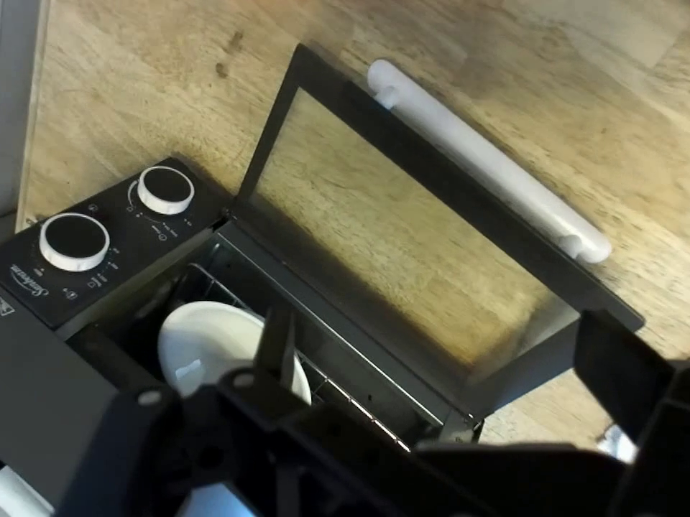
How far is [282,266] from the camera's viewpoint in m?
0.464

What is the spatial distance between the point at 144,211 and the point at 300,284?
14.3cm

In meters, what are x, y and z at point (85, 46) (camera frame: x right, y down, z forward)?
(-0.245, -0.201, 0.497)

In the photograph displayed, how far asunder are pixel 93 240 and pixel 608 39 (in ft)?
1.189

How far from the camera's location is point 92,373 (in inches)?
13.15

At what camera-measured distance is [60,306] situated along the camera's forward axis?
0.345m

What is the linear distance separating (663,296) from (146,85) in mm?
463

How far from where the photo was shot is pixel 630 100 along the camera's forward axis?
1.098 feet

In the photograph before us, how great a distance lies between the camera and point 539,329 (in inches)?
16.70

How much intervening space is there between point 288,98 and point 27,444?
0.339 metres

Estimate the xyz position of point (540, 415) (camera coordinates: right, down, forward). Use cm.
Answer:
(16.8, 13.6, 45.8)

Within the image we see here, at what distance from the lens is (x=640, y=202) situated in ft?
1.171

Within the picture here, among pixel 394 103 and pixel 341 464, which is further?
pixel 394 103

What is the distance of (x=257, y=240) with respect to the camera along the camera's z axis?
0.468 metres

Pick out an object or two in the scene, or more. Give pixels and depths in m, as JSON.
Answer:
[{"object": "bowl", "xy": [200, 340], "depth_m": 0.413}]

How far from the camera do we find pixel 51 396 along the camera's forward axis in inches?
14.44

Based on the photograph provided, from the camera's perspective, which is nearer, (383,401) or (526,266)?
(526,266)
